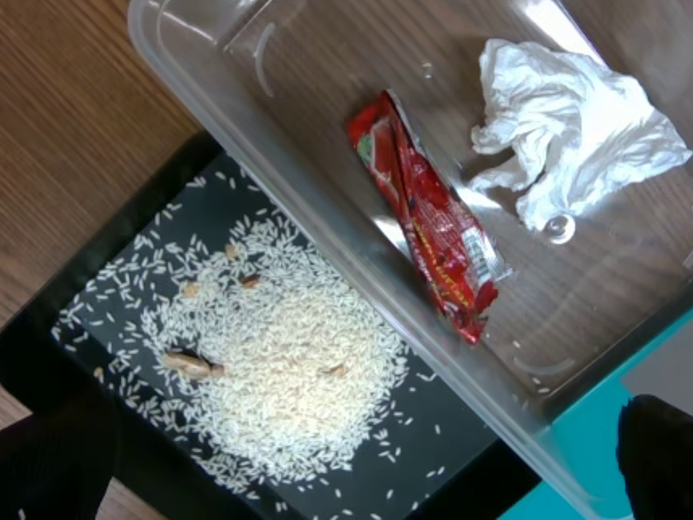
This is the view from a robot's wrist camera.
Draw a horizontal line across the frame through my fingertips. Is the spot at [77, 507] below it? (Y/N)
Y
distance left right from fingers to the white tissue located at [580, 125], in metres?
0.098 m right
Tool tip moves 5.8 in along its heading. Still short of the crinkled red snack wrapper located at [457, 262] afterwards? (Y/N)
Y
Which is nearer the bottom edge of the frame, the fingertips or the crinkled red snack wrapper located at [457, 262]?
the fingertips
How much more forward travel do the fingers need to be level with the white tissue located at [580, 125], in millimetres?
173 mm
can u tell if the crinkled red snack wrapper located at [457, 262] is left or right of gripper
right
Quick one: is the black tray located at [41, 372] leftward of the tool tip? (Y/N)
Y
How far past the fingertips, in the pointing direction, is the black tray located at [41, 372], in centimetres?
15.8 cm
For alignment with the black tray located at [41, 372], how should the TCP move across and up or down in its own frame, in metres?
0.187 m left / 0.129 m down
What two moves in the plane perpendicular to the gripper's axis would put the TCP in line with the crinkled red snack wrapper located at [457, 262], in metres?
0.048 m right / 0.072 m down
